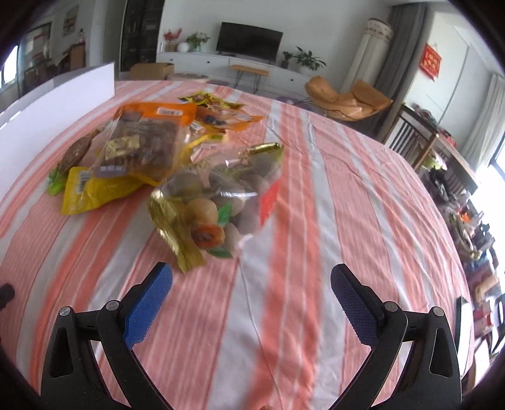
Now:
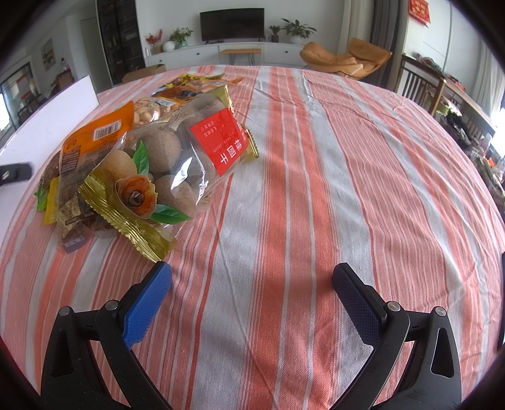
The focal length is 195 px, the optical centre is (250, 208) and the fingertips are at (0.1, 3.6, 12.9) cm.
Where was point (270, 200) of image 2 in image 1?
[278, 237]
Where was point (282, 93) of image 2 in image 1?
[290, 137]
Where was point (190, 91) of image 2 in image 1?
[214, 118]
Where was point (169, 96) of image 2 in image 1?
[196, 119]
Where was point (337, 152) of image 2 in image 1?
[329, 203]
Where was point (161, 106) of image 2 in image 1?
[191, 128]
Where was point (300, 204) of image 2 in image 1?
[298, 244]
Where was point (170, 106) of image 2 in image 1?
[198, 130]
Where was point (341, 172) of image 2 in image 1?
[330, 221]
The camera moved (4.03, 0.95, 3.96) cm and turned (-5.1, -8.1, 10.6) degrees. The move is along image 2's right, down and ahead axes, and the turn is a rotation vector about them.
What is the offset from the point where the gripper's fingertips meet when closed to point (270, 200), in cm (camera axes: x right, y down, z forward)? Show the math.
In image 1: (278, 237)
Lens distortion: small
With the camera's turn undone = (278, 237) rotated by (5.1, 8.1, -10.6) degrees = (310, 212)
Parallax in x = 310 - 270 = 40 px
Pixels from centre = 310 - 250 = 60 px
Depth = (focal length · move right - pixels from centre · move ahead) / parallax = (195 · 4.03 - 60 · 3.96) / 40 = (785.85 - 237.6) / 40 = 548.25 / 40 = 13.7 cm
Right of the camera = (x - centre x) · depth / focal length = (270 - 250) · 13.7 / 195 = 1.4 cm
Down from the camera = (y - centre y) · depth / focal length = (200 - 208) · 13.7 / 195 = -0.6 cm
Offset = (right, down, depth) - fingertips = (1.4, -0.6, 13.7) - (0.1, 3.6, 12.9) = (1.3, -4.2, 0.8) cm
Between the fingers? no
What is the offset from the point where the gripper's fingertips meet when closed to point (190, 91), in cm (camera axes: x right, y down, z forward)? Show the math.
In image 1: (214, 118)
Lens distortion: too large to triangulate
Estimated depth ≈ 22.5 cm
Right of the camera ≈ -8.3 cm
Down from the camera ≈ -16.1 cm
Offset = (right, down, depth) - fingertips = (-8.3, -16.1, 22.5) - (0.1, 3.6, 12.9) = (-8.4, -19.7, 9.6) cm
Between the fingers? no
